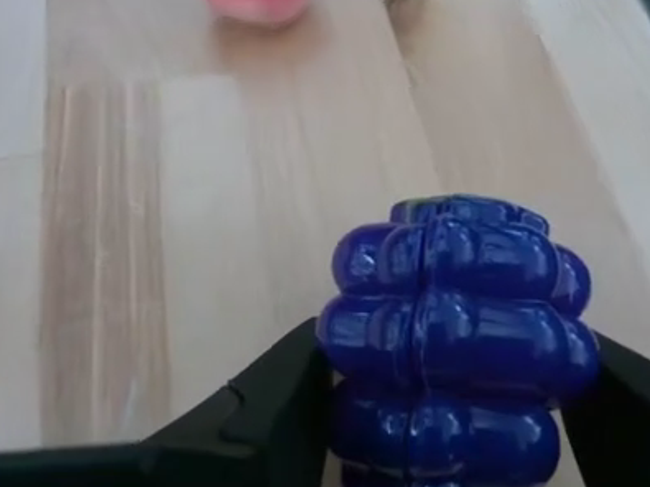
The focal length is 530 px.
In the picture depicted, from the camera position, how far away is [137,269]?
0.13m

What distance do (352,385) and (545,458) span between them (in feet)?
0.10

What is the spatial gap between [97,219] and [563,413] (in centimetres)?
10.9

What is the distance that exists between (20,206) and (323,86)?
8.0 centimetres

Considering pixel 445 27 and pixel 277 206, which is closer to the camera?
pixel 277 206

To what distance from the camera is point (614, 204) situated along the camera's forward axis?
0.444 feet

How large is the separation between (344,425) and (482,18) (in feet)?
0.46

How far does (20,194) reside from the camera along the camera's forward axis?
0.13 metres

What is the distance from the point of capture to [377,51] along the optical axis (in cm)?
15.8

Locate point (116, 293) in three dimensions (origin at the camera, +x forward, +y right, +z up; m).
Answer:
(0.123, -0.045, -0.011)

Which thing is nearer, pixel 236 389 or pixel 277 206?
pixel 236 389

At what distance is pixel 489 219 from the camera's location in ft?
0.27

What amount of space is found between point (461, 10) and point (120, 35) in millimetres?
101

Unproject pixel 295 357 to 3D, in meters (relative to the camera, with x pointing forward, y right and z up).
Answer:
(0.087, -0.004, -0.018)

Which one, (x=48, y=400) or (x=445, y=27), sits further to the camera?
(x=445, y=27)

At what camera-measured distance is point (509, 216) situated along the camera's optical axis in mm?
85

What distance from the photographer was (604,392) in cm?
7.5

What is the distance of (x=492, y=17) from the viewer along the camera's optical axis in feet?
0.55

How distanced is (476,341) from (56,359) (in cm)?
8.8

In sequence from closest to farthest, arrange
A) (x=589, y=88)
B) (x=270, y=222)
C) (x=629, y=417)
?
(x=629, y=417), (x=270, y=222), (x=589, y=88)

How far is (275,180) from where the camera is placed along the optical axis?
138 millimetres

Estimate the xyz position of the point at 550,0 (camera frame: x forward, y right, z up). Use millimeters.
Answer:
(171, 76, 82)

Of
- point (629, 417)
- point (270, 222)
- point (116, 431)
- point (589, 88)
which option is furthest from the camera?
point (589, 88)
